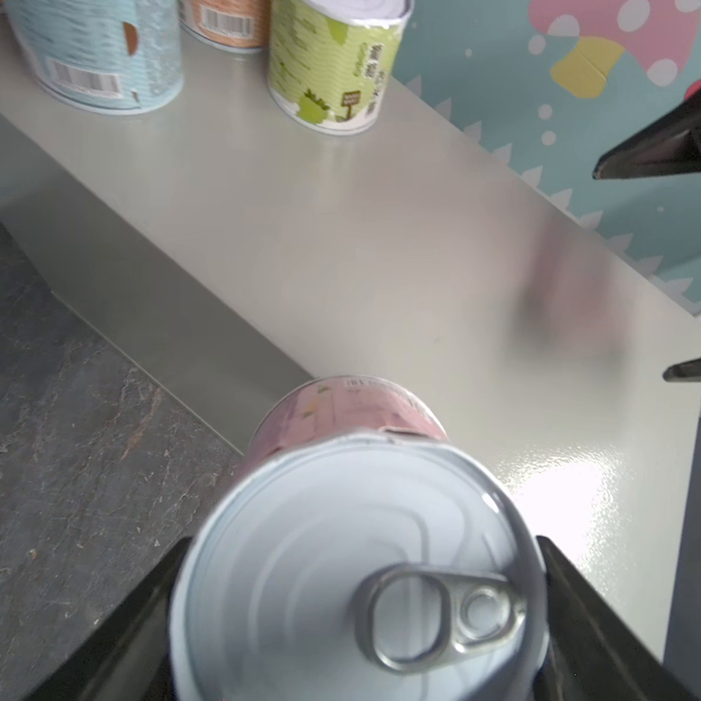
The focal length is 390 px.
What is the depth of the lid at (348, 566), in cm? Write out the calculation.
True size ~ 7.0 cm
Opposite edges: (183, 566), (543, 566)
Size in pixels = 543 - 183 = 360 px
Depth = focal length * true size / size in pixels = 390 * 7.0 / 360 = 7.6 cm
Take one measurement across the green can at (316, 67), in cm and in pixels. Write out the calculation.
True size ~ 7.1 cm
Opposite edges: (269, 67), (391, 67)
Size in pixels = 391 - 269 = 122 px
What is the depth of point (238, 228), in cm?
19.7
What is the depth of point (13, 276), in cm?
48.7
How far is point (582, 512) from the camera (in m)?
0.191
